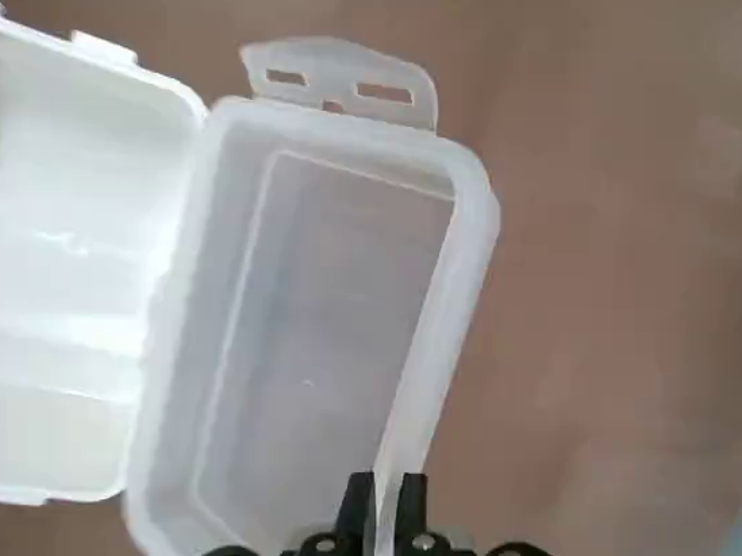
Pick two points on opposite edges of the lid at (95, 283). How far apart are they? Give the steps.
True size ≈ 24.0 cm
Edges: (95, 39), (95, 499)
Size in pixels = 499 − 39 = 460 px
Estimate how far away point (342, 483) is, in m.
0.248
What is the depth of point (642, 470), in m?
0.496
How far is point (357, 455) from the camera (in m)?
0.247
